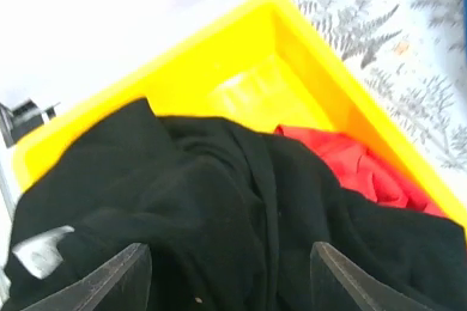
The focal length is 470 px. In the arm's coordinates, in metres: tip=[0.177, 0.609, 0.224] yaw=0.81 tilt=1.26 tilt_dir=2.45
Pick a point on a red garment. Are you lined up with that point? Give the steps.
Red garment: pixel (357, 168)
Spot straight below the gripper: (265, 293)
Offset right in the image ≈ 0.051 m
Offset up in the image ≈ 0.097 m
Image right, in the arm's axes = (cos(yaw), sin(yaw)) = (cos(0.81), sin(0.81)) = (0.689, 0.724)
Image up, in the arm's axes = (-sin(yaw), cos(yaw)) = (-0.724, 0.689)
Move = offset right * image right + offset up * image up = 0.051 * (0.689, 0.724) + 0.097 * (-0.724, 0.689) = (-0.035, 0.104) m
Target = tip + move = (0.177, 0.609) + (-0.035, 0.104) = (0.142, 0.713) m
Distance to move = sqrt((-0.035)^2 + 0.104^2) = 0.110 m
Lined up (within 0.02 m)? 0.110 >= 0.02, so no
